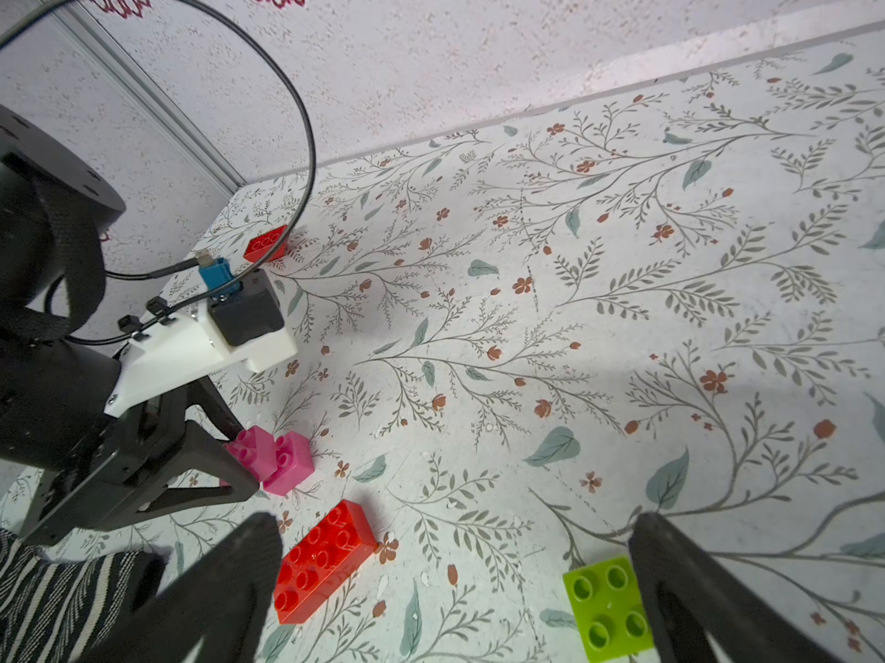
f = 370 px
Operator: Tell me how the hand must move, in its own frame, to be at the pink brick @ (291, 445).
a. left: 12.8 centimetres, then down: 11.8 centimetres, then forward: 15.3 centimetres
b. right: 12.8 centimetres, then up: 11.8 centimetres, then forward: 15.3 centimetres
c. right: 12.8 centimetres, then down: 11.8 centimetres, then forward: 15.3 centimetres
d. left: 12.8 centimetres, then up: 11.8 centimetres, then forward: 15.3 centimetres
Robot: a
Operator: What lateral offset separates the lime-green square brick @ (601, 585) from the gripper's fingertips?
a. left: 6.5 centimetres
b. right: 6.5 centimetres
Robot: b
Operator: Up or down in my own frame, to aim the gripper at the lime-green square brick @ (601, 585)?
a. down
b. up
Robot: a
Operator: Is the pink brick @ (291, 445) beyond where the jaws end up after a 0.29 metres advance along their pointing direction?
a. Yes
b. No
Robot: b
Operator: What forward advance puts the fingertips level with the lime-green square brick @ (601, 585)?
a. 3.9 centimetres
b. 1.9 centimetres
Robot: a
